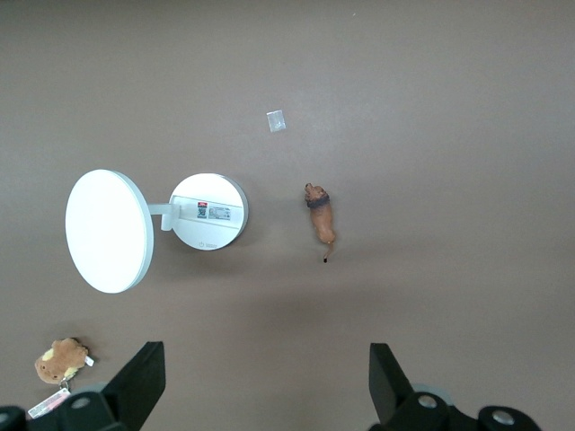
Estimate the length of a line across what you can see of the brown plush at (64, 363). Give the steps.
Real size: about 5.7 cm
Edge pixels: (49, 349), (74, 373)
Size in the image = sqrt((74 - 49)^2 + (373 - 349)^2) = 35 px
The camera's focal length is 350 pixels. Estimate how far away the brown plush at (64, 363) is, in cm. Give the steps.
Distance from the camera = focal length * real size / size in the image = 350 * 5.7 / 35 = 57.0 cm
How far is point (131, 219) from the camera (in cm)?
31.4
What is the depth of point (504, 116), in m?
0.515
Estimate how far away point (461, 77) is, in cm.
51.2
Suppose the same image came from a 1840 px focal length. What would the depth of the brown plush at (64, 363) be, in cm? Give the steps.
Distance from the camera = focal length * real size / size in the image = 1840 * 5.7 / 35 = 299.7 cm
